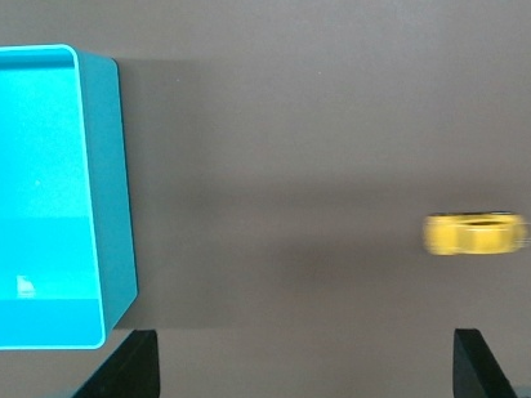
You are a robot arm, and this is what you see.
gripper tip distance to the yellow car ... 16.7 inches
